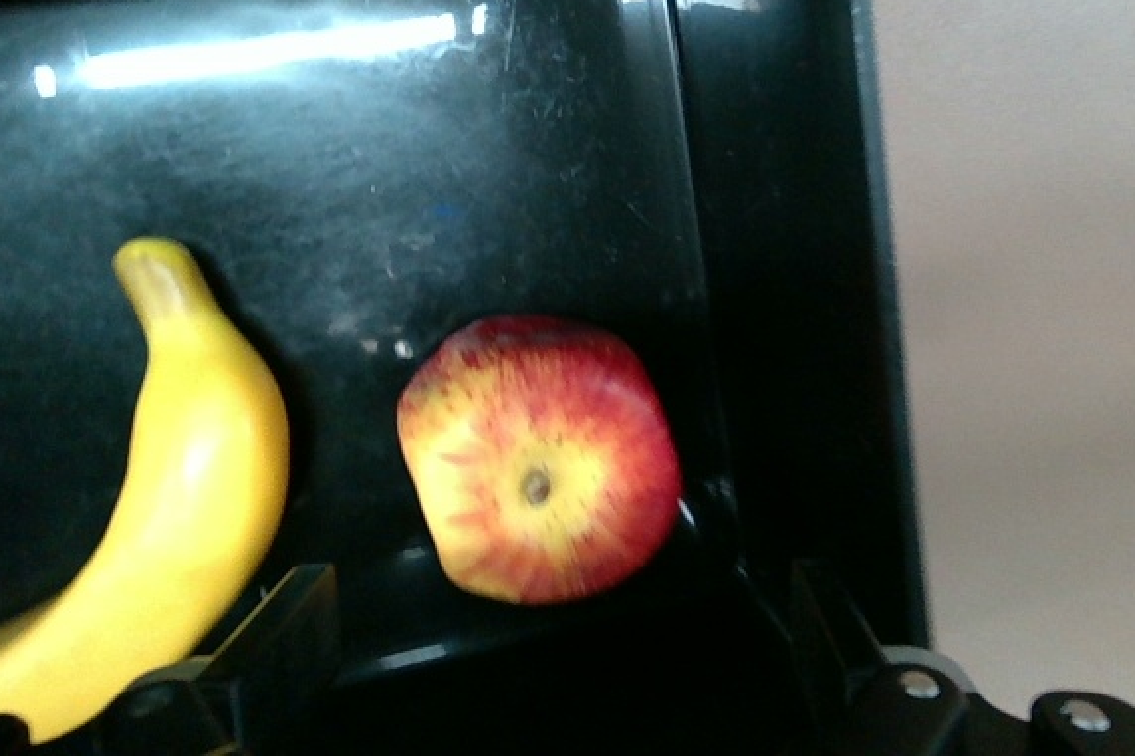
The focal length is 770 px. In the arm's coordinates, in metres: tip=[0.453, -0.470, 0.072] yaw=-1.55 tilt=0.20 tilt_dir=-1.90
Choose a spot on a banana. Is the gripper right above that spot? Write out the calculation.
Banana: at (187, 487)
Where the gripper would land: (562, 551)
Error right in the image ~ -0.089 m
Error up in the image ~ 0.012 m
Image right, in the arm's axes = (cos(yaw), sin(yaw)) = (cos(-1.55), sin(-1.55)) = (0.021, -1.000)
Image up, in the arm's axes = (-sin(yaw), cos(yaw)) = (1.000, 0.021)
Move = error right * image right + error up * image up = -0.089 * (0.021, -1.000) + 0.012 * (1.000, 0.021) = (0.010, 0.089) m
Goal = tip + move = (0.453, -0.470) + (0.010, 0.089) = (0.463, -0.381) m
Distance to move = sqrt(0.010**2 + 0.089**2) = 0.090 m
Lined up (within 0.02 m)? 0.090 >= 0.02, so no
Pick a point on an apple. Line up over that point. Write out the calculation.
Apple: at (538, 487)
Where the gripper would land: (562, 551)
Error right in the image ~ -0.005 m
Error up in the image ~ 0.015 m
Image right, in the arm's axes = (cos(yaw), sin(yaw)) = (cos(-1.55), sin(-1.55)) = (0.021, -1.000)
Image up, in the arm's axes = (-sin(yaw), cos(yaw)) = (1.000, 0.021)
Move = error right * image right + error up * image up = -0.005 * (0.021, -1.000) + 0.015 * (1.000, 0.021) = (0.015, 0.005) m
Goal = tip + move = (0.453, -0.470) + (0.015, 0.005) = (0.468, -0.465) m
Distance to move = sqrt(0.015**2 + 0.005**2) = 0.016 m
Lined up to begin with (within 0.02 m)? 0.016 < 0.02, so yes
